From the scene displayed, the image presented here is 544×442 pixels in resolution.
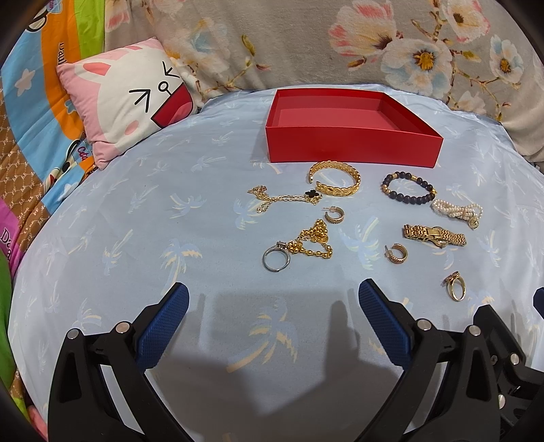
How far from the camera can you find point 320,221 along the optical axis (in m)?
0.178

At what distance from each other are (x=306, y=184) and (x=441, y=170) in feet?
0.707

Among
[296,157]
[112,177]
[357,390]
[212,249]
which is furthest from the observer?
[112,177]

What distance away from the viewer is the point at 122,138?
377 millimetres

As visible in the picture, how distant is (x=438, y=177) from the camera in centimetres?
21.4

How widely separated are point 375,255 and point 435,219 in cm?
9.1

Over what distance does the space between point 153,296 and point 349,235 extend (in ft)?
0.553

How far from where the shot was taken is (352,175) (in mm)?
226

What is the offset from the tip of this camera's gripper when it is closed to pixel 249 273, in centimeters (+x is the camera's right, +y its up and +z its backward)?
(-1.7, -0.4, -2.1)

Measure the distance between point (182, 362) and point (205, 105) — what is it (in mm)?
680

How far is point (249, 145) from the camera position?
30.5cm

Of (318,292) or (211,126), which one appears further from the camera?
(211,126)

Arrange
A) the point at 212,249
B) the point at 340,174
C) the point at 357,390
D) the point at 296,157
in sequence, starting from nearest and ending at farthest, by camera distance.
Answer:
the point at 357,390, the point at 212,249, the point at 340,174, the point at 296,157

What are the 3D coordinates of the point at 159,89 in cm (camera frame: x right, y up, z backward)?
(-29.8, 34.9, -41.4)

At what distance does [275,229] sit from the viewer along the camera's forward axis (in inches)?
7.07

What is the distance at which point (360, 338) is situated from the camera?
0.353 feet

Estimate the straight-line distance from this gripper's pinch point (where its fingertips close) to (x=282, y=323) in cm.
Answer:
3.3

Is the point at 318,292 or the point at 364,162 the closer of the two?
the point at 318,292

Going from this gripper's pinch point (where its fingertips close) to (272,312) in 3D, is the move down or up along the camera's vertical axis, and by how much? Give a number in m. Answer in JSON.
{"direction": "down", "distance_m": 0.026}

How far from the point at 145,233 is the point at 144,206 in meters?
0.052

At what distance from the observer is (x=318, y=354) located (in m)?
0.105

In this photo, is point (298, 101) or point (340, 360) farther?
point (298, 101)

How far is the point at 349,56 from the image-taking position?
39.3 cm

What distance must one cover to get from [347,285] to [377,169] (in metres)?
0.168

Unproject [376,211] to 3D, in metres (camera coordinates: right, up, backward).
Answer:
(0.099, 0.009, -0.183)

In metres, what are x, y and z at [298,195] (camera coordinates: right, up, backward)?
(0.026, 0.026, -0.210)

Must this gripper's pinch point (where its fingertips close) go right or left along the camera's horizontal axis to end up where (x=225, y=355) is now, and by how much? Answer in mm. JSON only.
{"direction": "left", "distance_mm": 29}
